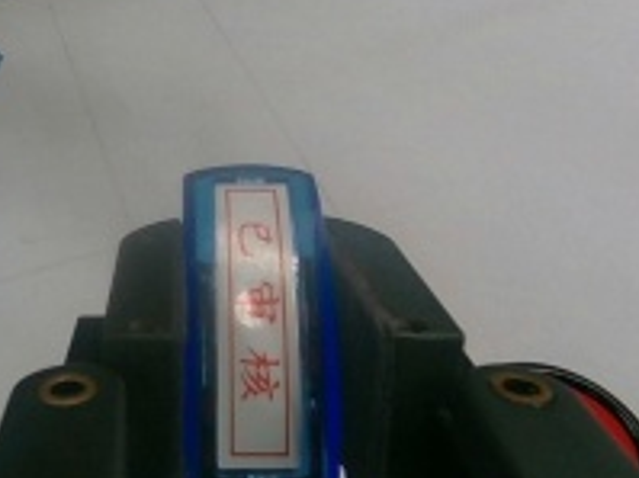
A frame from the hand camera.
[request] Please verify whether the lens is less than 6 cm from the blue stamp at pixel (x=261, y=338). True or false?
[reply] False.
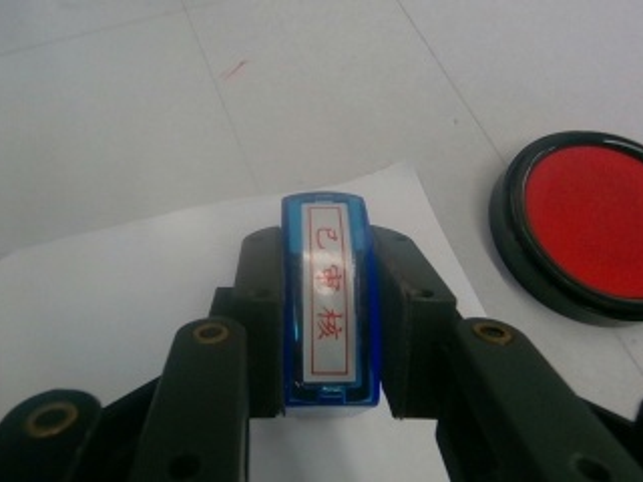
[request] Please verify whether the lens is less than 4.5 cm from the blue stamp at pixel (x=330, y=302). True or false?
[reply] False.
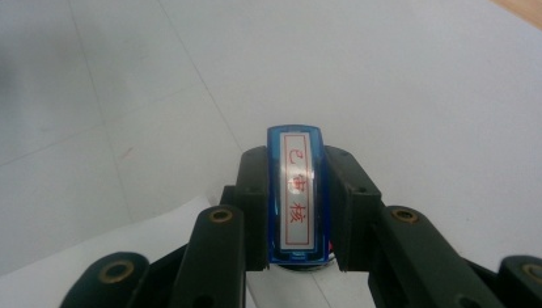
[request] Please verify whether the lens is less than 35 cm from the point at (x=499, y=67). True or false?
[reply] True.
